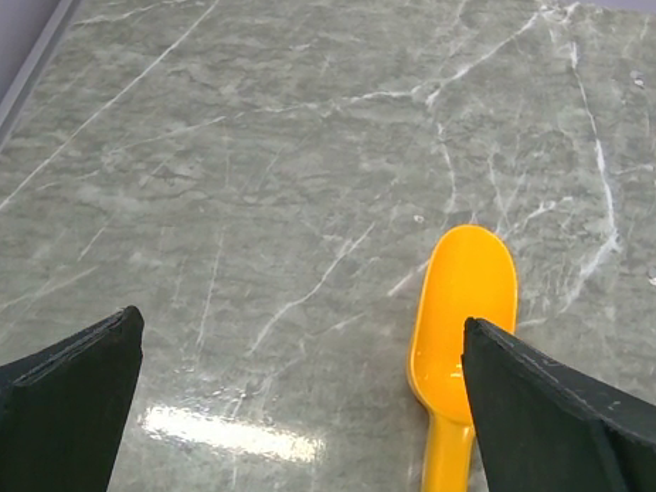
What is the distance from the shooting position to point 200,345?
0.36 meters

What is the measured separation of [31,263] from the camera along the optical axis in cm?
38.3

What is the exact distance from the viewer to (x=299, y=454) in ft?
1.09

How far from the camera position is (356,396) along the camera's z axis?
13.82 inches

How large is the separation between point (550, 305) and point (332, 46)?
28.5cm

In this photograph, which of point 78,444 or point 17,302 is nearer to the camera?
point 78,444

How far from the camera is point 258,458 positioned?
33.1 cm

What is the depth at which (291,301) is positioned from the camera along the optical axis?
0.38m

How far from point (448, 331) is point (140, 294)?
0.673 feet

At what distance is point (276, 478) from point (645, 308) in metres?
0.28

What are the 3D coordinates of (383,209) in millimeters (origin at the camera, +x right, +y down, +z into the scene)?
(41, -27, 416)

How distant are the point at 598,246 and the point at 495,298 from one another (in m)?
0.13

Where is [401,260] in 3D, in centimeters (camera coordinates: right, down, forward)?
(5.3, 1.0, 39.7)

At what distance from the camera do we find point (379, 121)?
0.46 metres

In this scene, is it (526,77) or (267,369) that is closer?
(267,369)

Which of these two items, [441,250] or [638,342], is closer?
[441,250]

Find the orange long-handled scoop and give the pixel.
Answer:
(461,322)

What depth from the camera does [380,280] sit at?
15.32 inches
